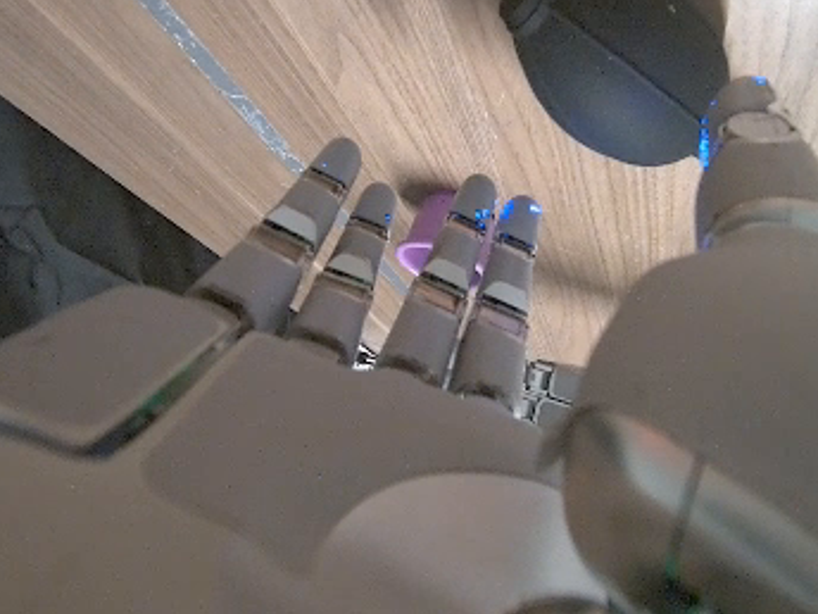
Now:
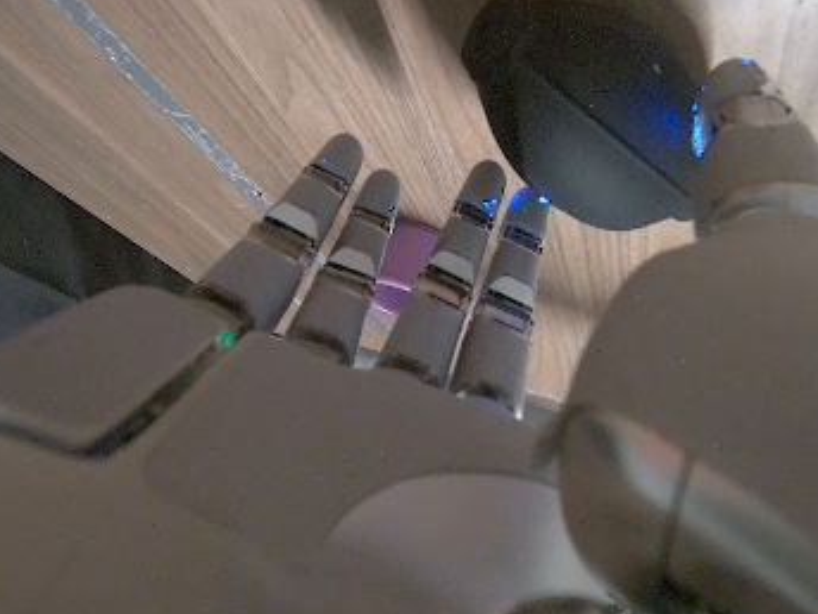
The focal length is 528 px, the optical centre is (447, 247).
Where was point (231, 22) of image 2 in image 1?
[289, 2]
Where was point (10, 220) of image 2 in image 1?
[76, 208]
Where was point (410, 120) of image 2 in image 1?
[449, 86]
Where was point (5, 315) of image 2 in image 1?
[73, 296]
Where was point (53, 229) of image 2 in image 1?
[113, 218]
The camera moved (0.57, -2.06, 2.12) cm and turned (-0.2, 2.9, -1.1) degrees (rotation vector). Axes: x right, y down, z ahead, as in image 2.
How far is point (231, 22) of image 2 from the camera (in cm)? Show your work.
In image 1: (289, 2)
Lens distortion: small, but non-square pixels can throw off triangulation
Depth by eye ≈ 21.2 cm
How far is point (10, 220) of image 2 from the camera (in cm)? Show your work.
In image 1: (76, 208)
Lens distortion: small
Without the rotation = (76, 208) rotated by (0.2, -2.9, 1.1) degrees = (35, 197)
Disparity in x = 35 − 10 = 25 px
Pixels from centre = 35 − 447 = -412 px
Depth = (focal length × move right − pixels from centre × move ahead) ÷ disparity = (528 × 0.57 − (-412) × 2.12) ÷ 25 = (300.96 − (-873.44)) ÷ 25 = 1174.4 ÷ 25 = 47.0 cm
